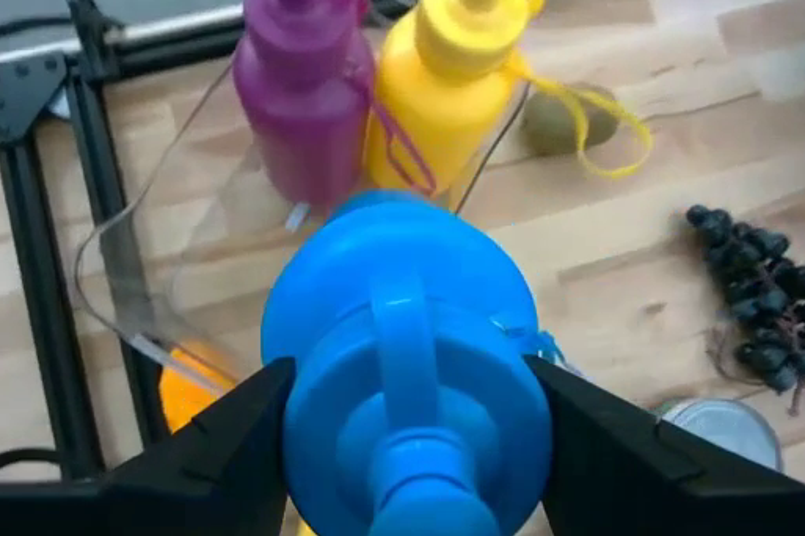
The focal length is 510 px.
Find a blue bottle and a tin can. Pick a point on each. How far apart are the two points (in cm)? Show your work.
Blue bottle: pixel (400, 320), depth: about 7.7 cm
Tin can: pixel (725, 422), depth: about 35.3 cm
Difference in the image plane: about 26.4 cm
Depth difference = 35.3 - 7.7 = 27.6 cm
Total distance = sqrt(difference in the image plane^2 + depth difference^2) = sqrt(26.4^2 + 27.6^2) = 38.2 cm
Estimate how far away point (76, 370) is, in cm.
34.9
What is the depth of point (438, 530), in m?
0.063
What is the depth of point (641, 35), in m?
0.421
